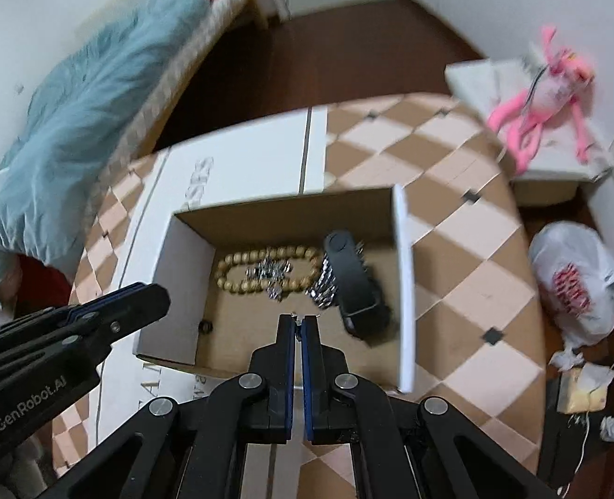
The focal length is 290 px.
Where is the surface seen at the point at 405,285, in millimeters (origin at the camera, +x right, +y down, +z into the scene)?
(50, 18, 140)

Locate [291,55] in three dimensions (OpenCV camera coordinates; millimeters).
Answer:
(-78, -1070, 1331)

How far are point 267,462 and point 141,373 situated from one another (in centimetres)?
15.8

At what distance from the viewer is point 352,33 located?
4.270ft

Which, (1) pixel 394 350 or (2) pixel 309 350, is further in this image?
(1) pixel 394 350

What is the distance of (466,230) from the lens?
213 mm

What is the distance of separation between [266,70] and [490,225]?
4.893 ft

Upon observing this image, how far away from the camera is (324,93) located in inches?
42.26

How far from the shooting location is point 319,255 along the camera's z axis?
0.236 meters

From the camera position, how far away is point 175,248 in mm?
220

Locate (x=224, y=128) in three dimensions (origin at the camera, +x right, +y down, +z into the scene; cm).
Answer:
(-35.7, -53.2, 115.1)

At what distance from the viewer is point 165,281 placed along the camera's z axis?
8.12 inches

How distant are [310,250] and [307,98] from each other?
1060 mm

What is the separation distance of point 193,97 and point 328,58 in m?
0.795

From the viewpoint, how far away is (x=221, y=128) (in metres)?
1.158

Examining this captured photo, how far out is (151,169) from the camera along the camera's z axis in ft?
1.281

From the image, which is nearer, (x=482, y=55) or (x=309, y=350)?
(x=309, y=350)

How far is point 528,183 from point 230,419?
0.697m

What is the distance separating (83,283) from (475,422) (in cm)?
49.1

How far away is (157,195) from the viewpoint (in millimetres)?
354

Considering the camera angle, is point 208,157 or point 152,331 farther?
point 208,157

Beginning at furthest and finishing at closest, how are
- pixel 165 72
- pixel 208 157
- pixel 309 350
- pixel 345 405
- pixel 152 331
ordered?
1. pixel 165 72
2. pixel 208 157
3. pixel 152 331
4. pixel 309 350
5. pixel 345 405

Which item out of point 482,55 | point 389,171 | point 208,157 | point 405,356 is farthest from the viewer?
point 482,55
